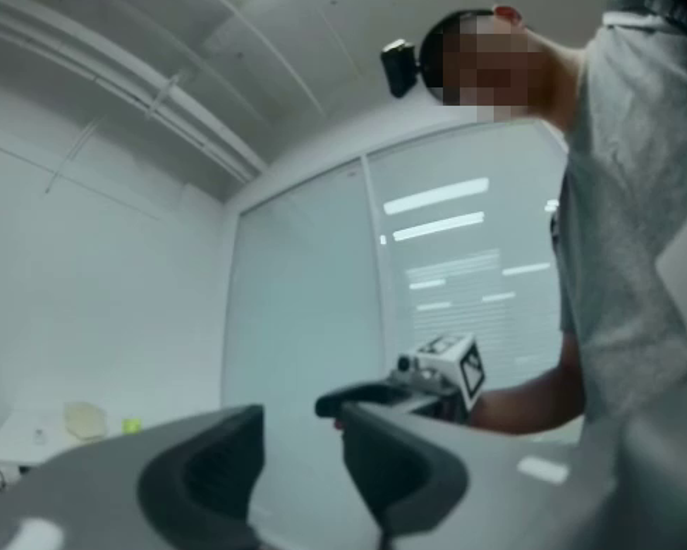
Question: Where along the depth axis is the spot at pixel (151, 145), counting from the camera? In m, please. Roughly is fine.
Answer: Approximately 1.22 m

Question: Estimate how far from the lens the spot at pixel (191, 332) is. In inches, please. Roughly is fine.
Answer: Approximately 51 in

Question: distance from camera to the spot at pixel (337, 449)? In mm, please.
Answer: Approximately 791 mm

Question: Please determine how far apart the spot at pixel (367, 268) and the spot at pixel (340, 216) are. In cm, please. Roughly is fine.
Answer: Approximately 38 cm

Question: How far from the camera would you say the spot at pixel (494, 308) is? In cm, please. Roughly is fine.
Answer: Approximately 79 cm

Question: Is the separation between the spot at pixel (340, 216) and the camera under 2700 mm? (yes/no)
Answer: Yes

